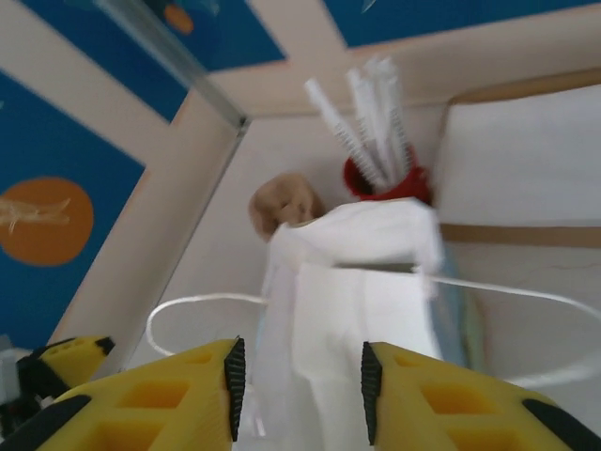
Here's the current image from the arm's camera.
### What's the z-distance of point (125, 204) from the camera in inches?
30.3

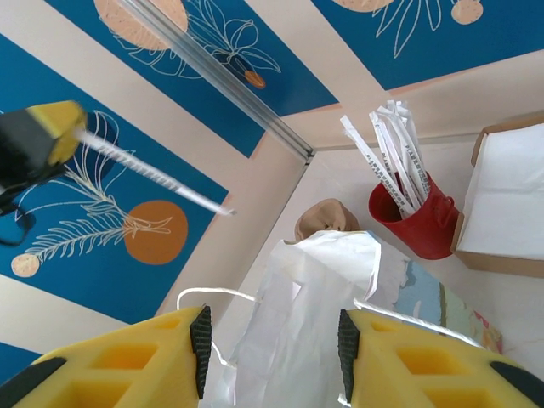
### What's the z-distance of point (486, 35) from the camera in inches?
16.8

